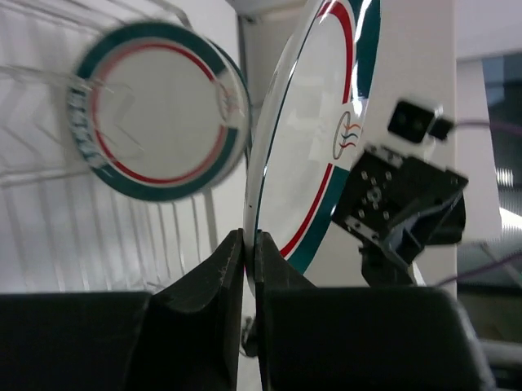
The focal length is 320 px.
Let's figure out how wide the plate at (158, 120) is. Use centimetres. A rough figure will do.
21cm.
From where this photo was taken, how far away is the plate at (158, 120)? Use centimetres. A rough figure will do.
39cm.
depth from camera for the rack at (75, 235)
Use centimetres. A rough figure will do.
38cm.
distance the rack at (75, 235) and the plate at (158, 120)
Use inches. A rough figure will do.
7in.
